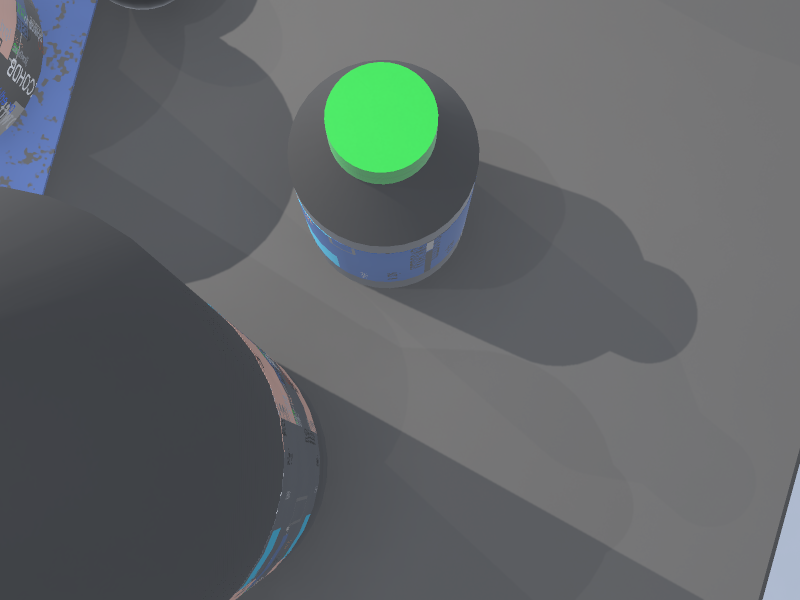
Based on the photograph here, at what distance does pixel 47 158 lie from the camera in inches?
17.06

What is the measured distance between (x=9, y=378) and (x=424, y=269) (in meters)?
0.263

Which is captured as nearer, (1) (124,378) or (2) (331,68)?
(1) (124,378)

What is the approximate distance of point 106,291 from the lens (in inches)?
6.99

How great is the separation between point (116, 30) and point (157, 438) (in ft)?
0.989

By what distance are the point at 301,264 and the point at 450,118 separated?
108 mm

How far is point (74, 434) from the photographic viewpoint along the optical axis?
0.520 feet

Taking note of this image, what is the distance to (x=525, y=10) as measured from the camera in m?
0.442

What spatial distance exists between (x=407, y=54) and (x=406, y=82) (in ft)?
0.412

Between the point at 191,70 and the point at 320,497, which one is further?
the point at 191,70

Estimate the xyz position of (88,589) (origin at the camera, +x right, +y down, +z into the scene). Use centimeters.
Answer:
(-4.3, 4.0, 16.5)

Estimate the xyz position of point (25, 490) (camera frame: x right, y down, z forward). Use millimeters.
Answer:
(-47, 24, 151)

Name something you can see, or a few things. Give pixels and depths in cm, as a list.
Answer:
- bottle (384, 170): 31.5 cm

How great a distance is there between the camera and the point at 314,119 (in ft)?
1.121

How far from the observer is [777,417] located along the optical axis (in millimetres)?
421

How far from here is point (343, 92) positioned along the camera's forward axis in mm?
318

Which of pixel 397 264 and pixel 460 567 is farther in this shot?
pixel 460 567

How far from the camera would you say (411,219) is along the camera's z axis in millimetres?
342
